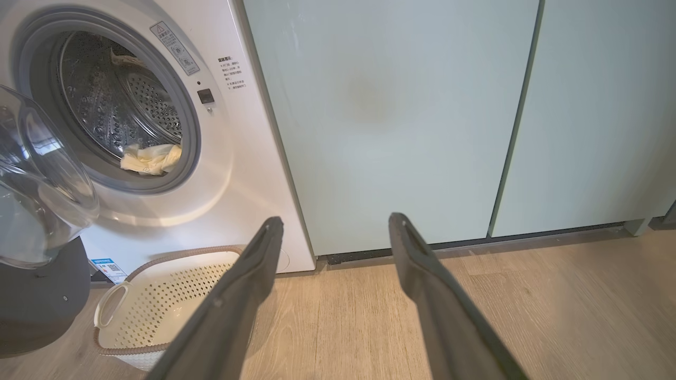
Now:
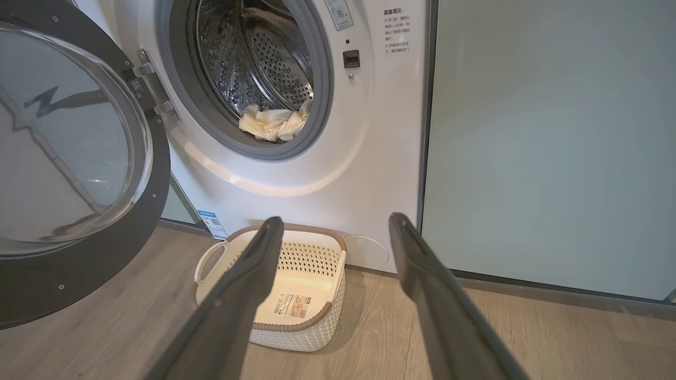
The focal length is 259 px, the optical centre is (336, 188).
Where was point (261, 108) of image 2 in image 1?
[143, 147]
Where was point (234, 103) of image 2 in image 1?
[117, 146]
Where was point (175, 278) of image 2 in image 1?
[78, 339]
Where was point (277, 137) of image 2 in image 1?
[161, 170]
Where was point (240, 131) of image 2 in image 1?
[123, 171]
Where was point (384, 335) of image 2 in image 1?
[295, 326]
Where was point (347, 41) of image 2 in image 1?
[198, 82]
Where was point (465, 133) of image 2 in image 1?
[307, 142]
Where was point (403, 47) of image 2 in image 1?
[241, 84]
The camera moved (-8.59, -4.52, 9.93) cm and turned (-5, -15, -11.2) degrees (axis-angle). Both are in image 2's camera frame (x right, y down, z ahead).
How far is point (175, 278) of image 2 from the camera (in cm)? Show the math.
Same point in image 1: (78, 339)
Lens distortion: too large to triangulate
Depth by eye: about 73.2 cm
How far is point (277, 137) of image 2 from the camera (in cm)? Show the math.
Same point in image 1: (161, 170)
Lens distortion: small
With the camera's turn undone = (161, 170) rotated by (5, 15, 11.2) degrees = (252, 127)
Parallax in x = 252 - 277 = -25 px
Pixels from centre = 252 - 336 = -84 px
Depth = (focal length * move right - pixels from centre * move ahead) / parallax = (259 * (-8.59) - (-84) * 9.93) / (-25) = (-2224.81 - (-834.12)) / (-25) = -1390.69 / (-25) = 55.6 cm
